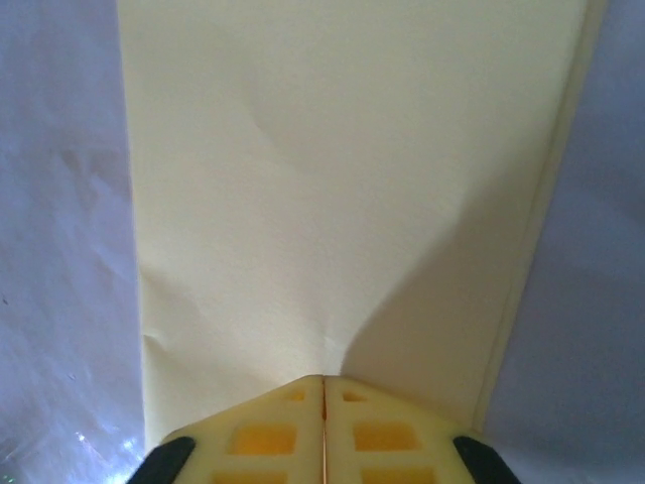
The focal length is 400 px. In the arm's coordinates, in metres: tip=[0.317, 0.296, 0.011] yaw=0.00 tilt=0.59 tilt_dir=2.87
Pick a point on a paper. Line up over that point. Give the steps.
Paper: pixel (341, 158)
Going straight down, the gripper lands at: (328, 392)
Error right in the image ≈ 0.003 m
Error up in the image ≈ 0.055 m
Image right, in the arm's axes = (cos(yaw), sin(yaw)) = (cos(0.00), sin(0.00)) = (1.000, 0.000)
Image up, in the arm's axes = (-sin(yaw), cos(yaw)) = (0.000, 1.000)
Move = error right × image right + error up × image up = 0.003 × (1.000, 0.000) + 0.055 × (0.000, 1.000) = (0.003, 0.055) m
Goal = tip + move = (0.317, 0.296) + (0.003, 0.055) = (0.320, 0.351) m
Distance to move = √(0.003² + 0.055²) = 0.055 m
Lined up before moving (within 0.02 m)? 0.055 ≥ 0.02, so no
